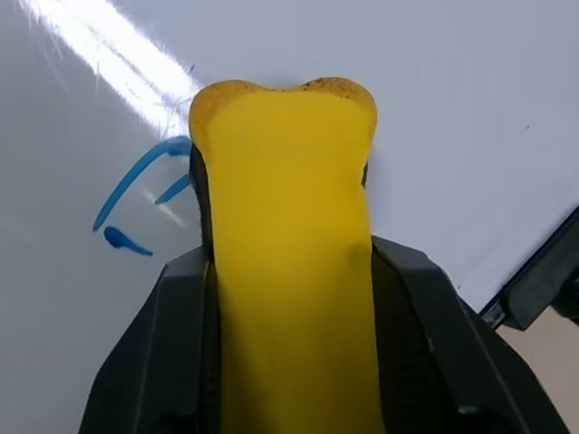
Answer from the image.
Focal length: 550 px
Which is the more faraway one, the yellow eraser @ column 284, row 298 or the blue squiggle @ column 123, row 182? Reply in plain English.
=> It would be the blue squiggle.
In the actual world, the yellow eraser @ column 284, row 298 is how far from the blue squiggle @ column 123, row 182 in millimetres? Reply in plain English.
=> Best guess: 48mm.
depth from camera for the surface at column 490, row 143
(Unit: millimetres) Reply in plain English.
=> Around 120mm.
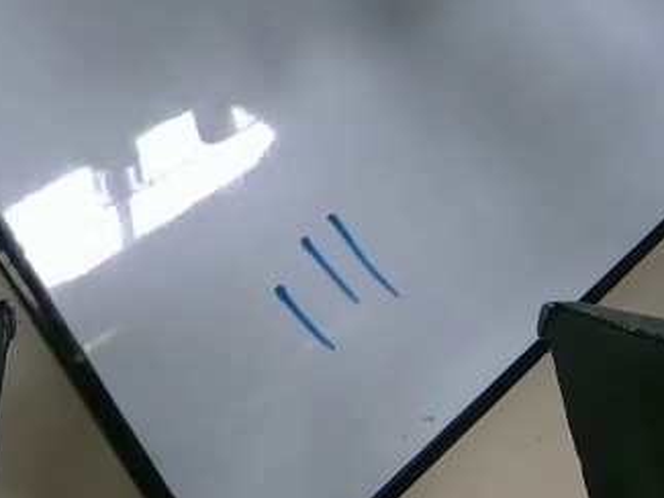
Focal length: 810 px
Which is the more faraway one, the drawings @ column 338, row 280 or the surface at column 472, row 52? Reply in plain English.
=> It would be the surface at column 472, row 52.
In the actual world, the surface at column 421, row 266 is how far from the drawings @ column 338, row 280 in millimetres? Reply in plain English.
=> Best guess: 27mm.
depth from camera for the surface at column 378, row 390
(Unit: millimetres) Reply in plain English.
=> Around 199mm.
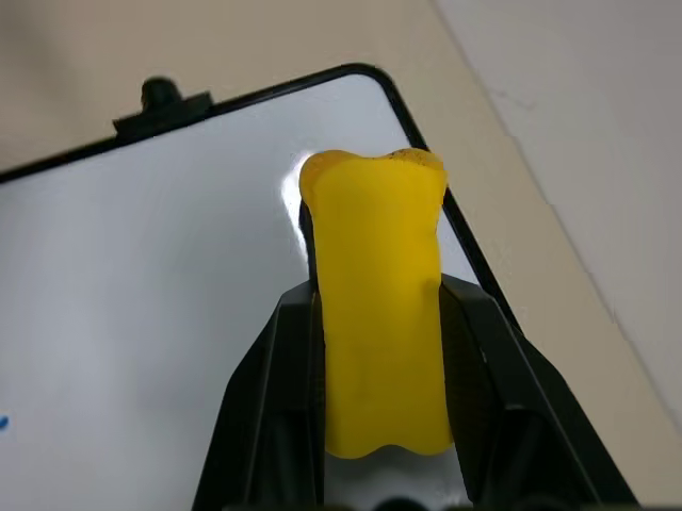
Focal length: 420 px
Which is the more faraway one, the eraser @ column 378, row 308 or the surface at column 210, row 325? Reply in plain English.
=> It would be the surface at column 210, row 325.
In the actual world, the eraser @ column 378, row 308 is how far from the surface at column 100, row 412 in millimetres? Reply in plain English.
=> Best guess: 85mm.
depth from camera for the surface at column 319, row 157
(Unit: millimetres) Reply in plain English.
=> Around 99mm.
